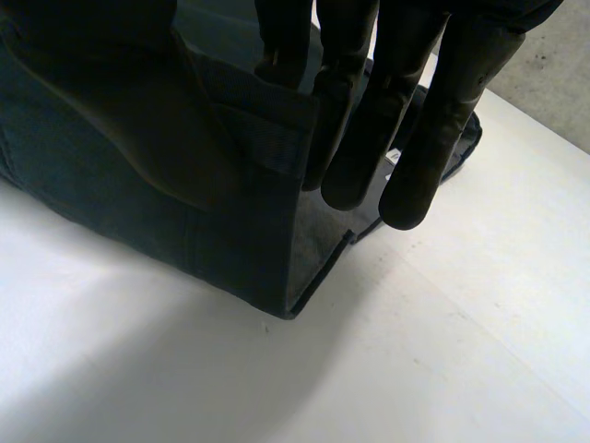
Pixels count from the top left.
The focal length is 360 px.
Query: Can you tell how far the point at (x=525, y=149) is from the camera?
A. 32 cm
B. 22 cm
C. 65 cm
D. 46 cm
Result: D
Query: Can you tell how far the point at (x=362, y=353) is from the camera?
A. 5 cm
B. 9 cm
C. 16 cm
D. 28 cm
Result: C
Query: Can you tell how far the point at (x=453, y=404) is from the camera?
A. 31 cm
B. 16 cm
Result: B
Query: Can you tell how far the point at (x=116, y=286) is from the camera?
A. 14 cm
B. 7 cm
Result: A
